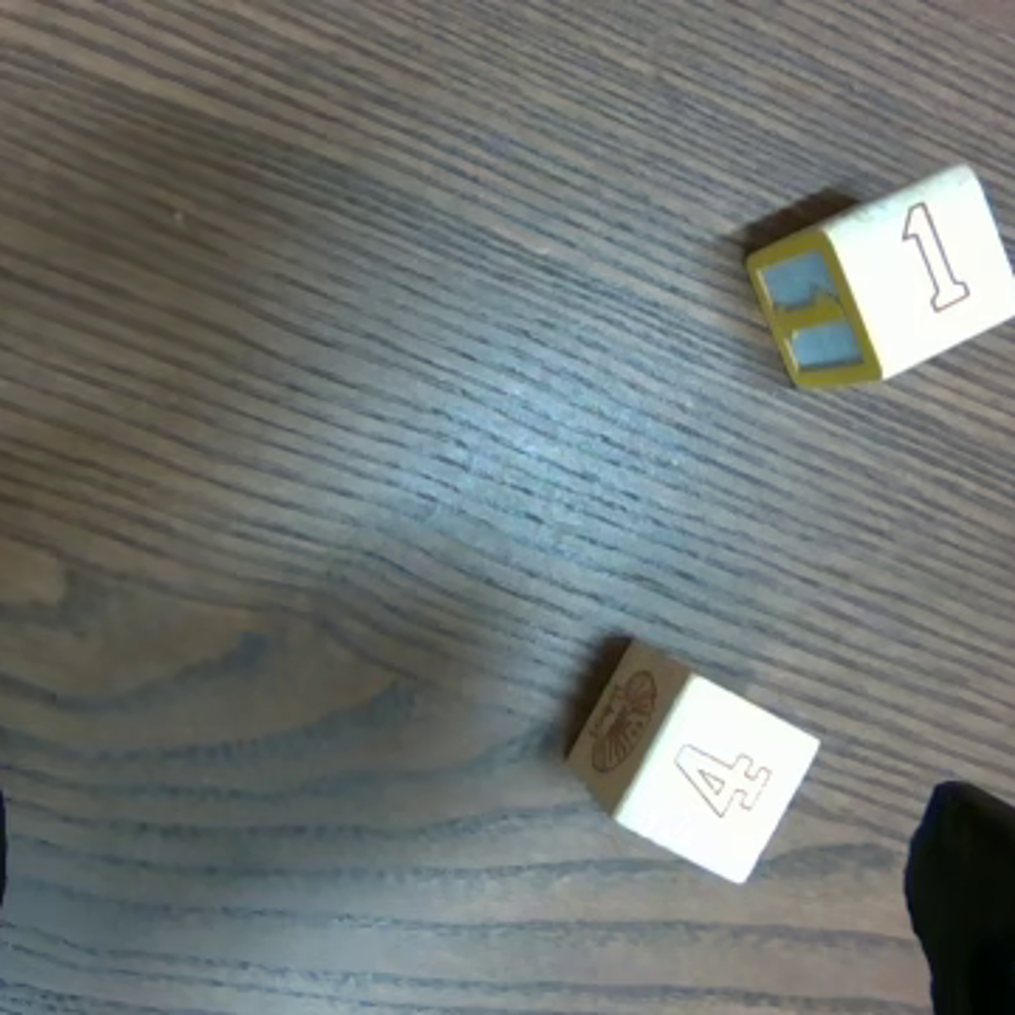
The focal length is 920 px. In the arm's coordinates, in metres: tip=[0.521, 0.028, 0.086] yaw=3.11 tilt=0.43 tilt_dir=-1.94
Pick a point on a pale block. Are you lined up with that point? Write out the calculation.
Pale block: pixel (689, 762)
Going straight down, the gripper lands at: (346, 658)
Error right in the picture ~ 0.058 m
Error up in the picture ~ -0.013 m
Picture right, in the arm's axes = (cos(yaw), sin(yaw)) = (cos(3.11), sin(3.11)) = (-1.000, 0.032)
Picture up, in the arm's axes = (-sin(yaw), cos(yaw)) = (-0.032, -1.000)
Move = error right * picture right + error up * picture up = 0.058 * (-1.000, 0.032) + (-0.013) * (-0.032, -1.000) = (-0.058, 0.015) m
Goal = tip + move = (0.521, 0.028) + (-0.058, 0.015) = (0.463, 0.043) m
Length of the move = sqrt((-0.058)**2 + 0.015**2) = 0.060 m
Lined up (within 0.02 m)? 0.060 >= 0.02, so no
